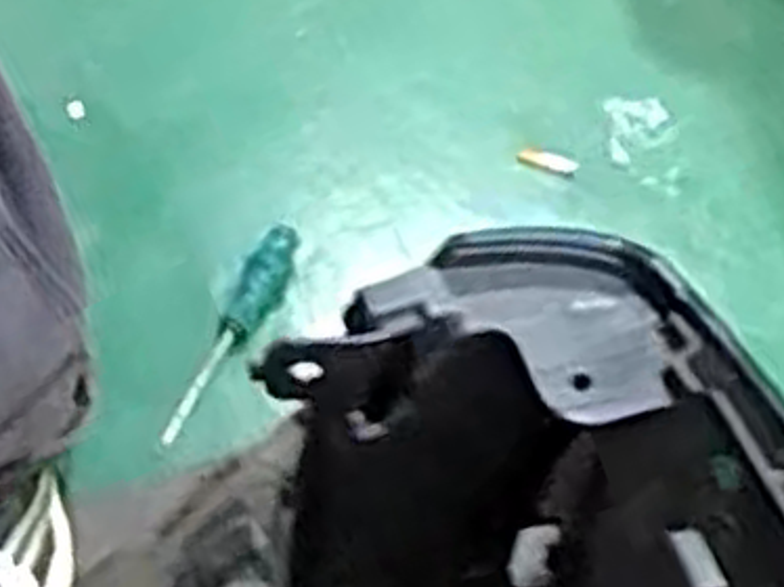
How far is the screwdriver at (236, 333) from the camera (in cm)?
94.1
